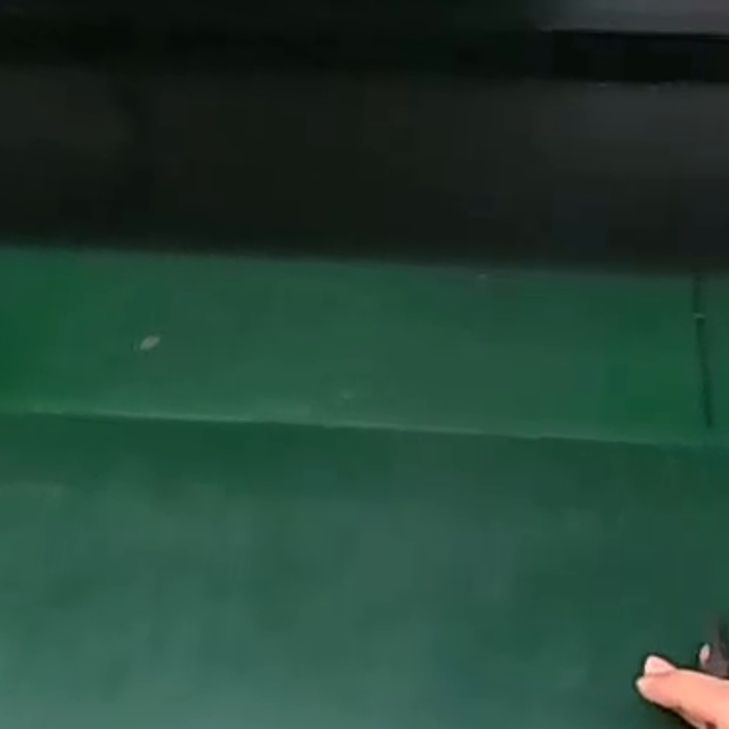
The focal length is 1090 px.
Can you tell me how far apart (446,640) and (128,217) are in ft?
1.76

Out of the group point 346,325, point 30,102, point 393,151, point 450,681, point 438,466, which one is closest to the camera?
point 450,681

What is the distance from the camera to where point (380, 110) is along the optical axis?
37.57 inches

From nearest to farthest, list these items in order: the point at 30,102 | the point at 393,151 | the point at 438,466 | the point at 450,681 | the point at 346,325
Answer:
1. the point at 450,681
2. the point at 438,466
3. the point at 346,325
4. the point at 30,102
5. the point at 393,151

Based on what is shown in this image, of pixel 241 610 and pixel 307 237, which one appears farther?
pixel 307 237

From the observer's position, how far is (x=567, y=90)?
38.11 inches

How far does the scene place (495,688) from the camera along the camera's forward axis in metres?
0.47

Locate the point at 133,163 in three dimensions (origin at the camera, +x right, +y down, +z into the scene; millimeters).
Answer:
(-188, -166, 912)

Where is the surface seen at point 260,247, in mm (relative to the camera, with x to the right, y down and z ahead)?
(-88, -102, 949)

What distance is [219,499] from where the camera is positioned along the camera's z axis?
0.53 m

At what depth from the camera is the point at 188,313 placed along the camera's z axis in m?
0.61

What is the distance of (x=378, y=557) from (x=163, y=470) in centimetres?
11.0

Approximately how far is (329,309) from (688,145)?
1.696 feet

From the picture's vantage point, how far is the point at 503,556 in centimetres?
50.2

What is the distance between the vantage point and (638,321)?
571 mm

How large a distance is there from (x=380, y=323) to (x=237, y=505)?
136 mm

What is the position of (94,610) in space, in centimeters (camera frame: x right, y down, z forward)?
(-11.3, 10.3, 49.4)

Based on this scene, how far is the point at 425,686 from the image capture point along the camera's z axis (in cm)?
47.5

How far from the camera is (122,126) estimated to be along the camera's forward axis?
2.980ft

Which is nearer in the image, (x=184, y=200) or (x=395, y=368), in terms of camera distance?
(x=395, y=368)

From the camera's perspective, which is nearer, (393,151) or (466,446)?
(466,446)

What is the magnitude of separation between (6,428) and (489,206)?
0.53 metres

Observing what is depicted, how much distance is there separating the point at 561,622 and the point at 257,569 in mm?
137
